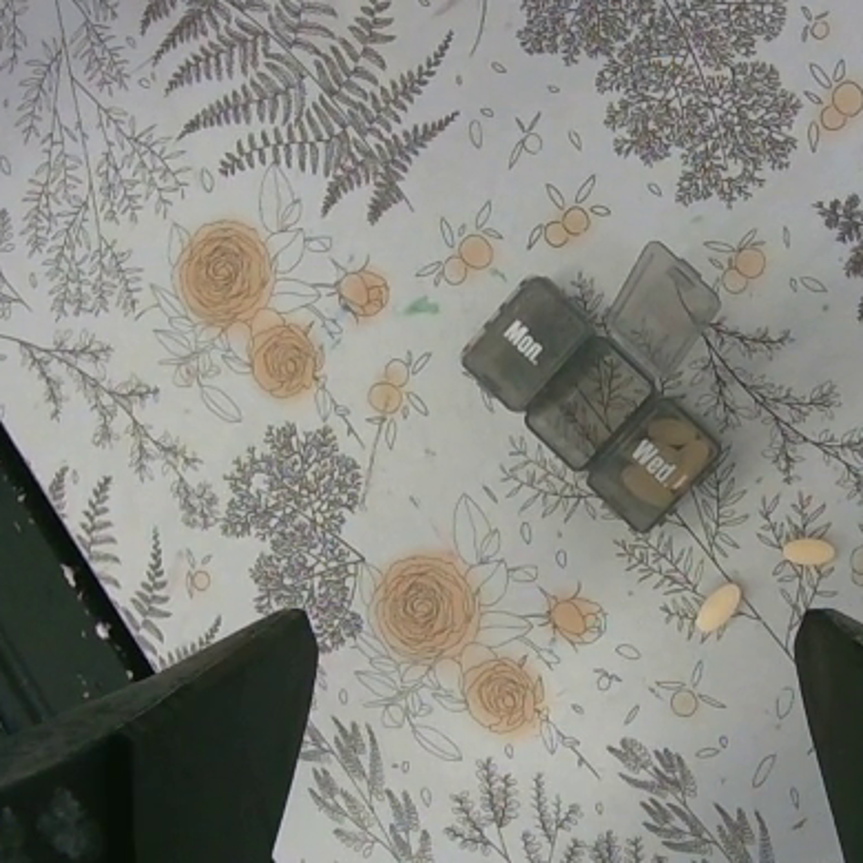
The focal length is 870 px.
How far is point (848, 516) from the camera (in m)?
0.285
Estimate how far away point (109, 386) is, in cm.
33.6
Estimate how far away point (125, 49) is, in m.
0.329
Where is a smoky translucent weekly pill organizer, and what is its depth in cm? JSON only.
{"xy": [587, 386], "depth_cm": 27.7}
